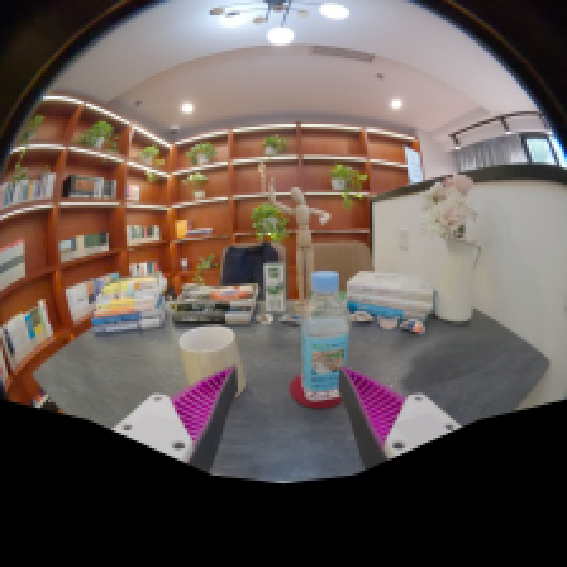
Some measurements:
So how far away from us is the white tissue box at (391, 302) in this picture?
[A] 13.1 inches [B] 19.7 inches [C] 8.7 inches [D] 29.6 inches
B
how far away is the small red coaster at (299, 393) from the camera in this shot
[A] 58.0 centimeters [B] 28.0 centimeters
B
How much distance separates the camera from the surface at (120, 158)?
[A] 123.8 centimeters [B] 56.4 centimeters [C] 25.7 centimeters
A
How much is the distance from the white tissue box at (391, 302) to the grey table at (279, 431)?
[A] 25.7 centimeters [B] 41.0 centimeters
B
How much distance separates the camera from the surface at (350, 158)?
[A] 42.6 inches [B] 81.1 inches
B
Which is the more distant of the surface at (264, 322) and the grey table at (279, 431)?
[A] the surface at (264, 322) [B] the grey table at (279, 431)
A
